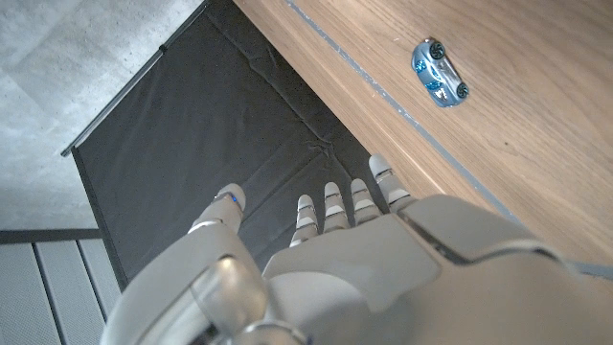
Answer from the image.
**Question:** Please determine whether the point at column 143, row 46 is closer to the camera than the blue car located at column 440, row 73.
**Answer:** No.

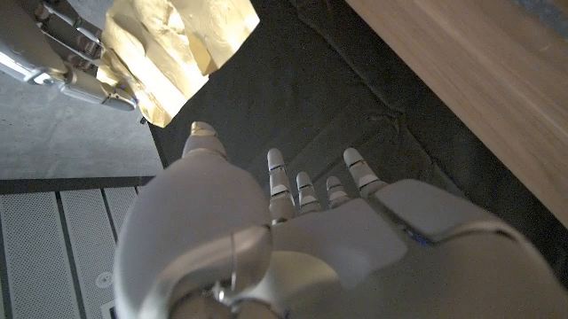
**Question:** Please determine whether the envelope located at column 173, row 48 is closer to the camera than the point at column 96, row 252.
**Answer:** Yes.

